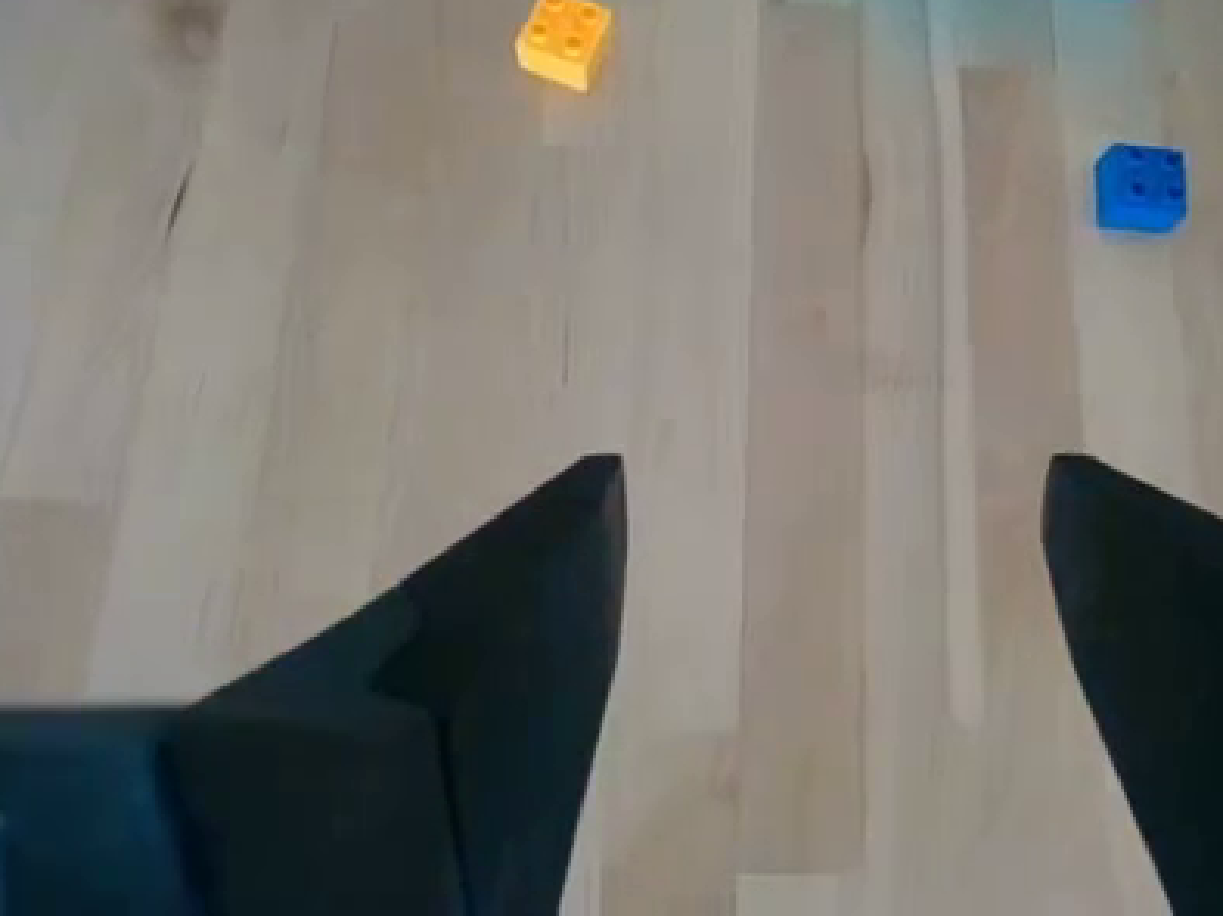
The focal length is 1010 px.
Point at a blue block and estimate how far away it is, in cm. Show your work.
Position in the image: (1143, 172)
Edges: (1097, 187), (1187, 187)
Span in the image = 1187 - 1097 = 90 px
True span ≈ 3.8 cm
Depth = focal length · true span / span in the image = 1010 · 3.8 / 90 = 42.6 cm
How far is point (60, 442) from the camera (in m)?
0.38
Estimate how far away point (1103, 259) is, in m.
0.45
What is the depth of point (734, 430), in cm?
40.9
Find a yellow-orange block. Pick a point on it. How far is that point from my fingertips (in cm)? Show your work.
Where the fingertips would meet: pixel (817, 524), depth ≈ 10.9 cm
Yellow-orange block: pixel (563, 35), depth ≈ 43.4 cm
Ahead = object depth - fingertip depth = 43.4 - 10.9 = 32.5 cm
Right of the fingertips ≈ -7.8 cm
Down from the fingertips ≈ -15.6 cm
Distance = √(ahead² + right² + down²) = √(32.5² + (-7.8)² + (-15.6)²) = 36.9 cm
